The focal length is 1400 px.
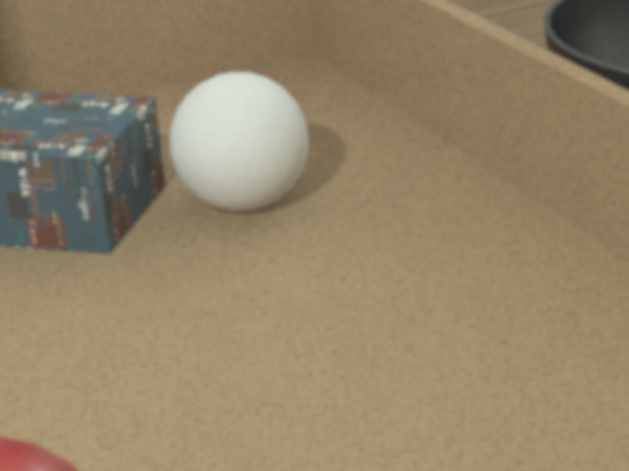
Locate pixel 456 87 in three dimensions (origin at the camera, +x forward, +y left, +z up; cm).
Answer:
(71.8, -7.3, 7.6)

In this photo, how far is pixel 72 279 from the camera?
0.631 m

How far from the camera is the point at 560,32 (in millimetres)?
767

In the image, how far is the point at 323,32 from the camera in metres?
0.853

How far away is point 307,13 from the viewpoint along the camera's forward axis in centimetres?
86.4

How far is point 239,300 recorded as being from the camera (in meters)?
0.605

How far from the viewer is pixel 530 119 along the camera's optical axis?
660 millimetres

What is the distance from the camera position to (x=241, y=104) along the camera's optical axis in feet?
2.120

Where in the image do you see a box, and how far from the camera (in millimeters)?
[15, 167], 641 millimeters

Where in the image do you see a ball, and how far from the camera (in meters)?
[239,142], 0.642 meters

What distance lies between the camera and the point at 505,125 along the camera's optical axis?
0.682 meters

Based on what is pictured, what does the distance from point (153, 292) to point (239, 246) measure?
0.177 feet

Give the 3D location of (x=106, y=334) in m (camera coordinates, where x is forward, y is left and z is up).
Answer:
(0.586, 0.087, -0.042)
